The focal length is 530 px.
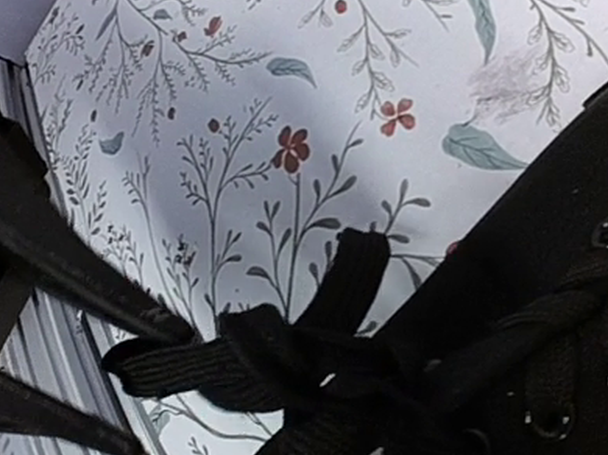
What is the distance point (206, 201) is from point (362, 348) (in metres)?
0.15

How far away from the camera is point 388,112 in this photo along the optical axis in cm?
18.3

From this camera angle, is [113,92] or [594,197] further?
[113,92]

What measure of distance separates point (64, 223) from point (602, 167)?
12.7 centimetres

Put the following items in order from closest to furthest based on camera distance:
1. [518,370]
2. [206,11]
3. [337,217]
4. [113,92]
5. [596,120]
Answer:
[518,370]
[596,120]
[337,217]
[206,11]
[113,92]

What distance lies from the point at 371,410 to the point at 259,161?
143mm

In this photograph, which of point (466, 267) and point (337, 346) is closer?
point (337, 346)

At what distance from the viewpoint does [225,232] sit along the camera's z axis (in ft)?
0.72

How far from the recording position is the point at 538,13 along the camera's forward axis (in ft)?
0.51

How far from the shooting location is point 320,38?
0.21 metres

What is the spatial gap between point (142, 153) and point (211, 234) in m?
0.08

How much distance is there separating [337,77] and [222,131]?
62 millimetres

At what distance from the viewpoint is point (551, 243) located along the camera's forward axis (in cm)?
10.4

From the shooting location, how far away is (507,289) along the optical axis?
10.5cm

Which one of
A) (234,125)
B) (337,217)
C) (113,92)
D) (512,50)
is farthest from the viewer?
(113,92)

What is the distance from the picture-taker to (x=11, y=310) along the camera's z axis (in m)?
0.16

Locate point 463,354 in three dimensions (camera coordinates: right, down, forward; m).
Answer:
(0.029, 0.023, 0.092)

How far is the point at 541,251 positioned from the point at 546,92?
0.07m

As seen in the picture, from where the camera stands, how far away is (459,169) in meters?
0.16

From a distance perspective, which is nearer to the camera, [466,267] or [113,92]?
[466,267]

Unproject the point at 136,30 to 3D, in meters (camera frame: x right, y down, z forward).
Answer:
(-0.107, -0.123, 0.308)

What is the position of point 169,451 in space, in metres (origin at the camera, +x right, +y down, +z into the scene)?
(-0.061, 0.097, 0.215)

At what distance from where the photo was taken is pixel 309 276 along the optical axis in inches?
7.40
